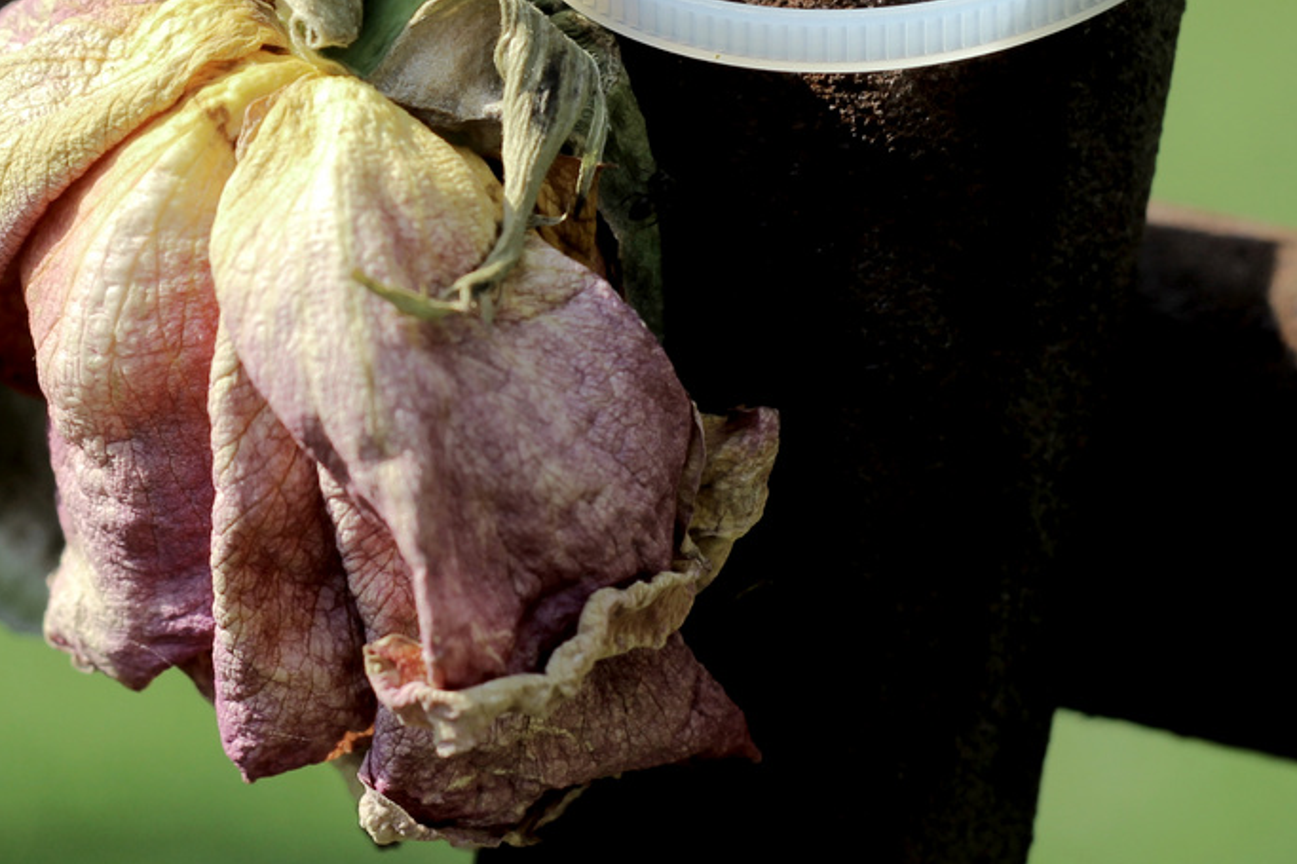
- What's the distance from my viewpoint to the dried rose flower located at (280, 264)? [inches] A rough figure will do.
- ~10 in
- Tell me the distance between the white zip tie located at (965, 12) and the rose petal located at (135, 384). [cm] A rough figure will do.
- ~6 cm
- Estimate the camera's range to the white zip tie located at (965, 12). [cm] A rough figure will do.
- ~26 cm
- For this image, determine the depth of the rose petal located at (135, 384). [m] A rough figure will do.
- ~0.26 m
